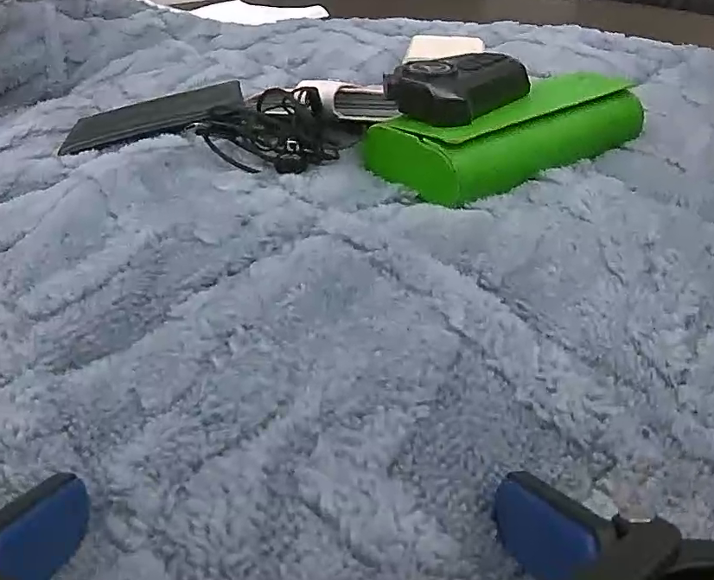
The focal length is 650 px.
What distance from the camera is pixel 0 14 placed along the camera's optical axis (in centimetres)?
34.6

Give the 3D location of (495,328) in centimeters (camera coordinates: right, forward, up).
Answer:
(3.8, 17.5, -1.0)

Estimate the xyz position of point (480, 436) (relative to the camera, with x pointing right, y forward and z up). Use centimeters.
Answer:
(2.9, 14.4, -3.3)

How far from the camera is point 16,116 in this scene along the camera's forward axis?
32.6 cm

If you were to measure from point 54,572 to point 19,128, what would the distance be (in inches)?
10.94

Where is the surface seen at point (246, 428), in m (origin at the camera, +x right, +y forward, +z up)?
(-0.025, 0.146, -0.032)

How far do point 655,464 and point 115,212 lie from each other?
192 mm

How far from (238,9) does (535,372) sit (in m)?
0.72

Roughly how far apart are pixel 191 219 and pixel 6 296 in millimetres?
69

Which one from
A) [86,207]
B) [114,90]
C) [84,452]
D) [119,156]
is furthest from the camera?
[114,90]

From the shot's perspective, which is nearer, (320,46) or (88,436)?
(88,436)

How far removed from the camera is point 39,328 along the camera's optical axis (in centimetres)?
17.2

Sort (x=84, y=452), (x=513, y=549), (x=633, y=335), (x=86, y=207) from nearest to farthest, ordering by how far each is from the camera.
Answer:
(x=513, y=549), (x=84, y=452), (x=633, y=335), (x=86, y=207)

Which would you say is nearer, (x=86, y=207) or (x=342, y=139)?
(x=86, y=207)

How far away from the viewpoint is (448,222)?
0.22m

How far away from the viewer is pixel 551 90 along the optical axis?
29.4 centimetres

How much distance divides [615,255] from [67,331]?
17.5cm

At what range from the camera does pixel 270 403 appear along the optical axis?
0.15 metres

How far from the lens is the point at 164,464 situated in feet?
0.45

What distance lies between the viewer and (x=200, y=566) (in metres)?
0.12

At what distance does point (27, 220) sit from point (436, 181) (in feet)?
0.52

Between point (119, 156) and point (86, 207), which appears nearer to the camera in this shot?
point (86, 207)

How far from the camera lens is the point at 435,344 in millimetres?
169
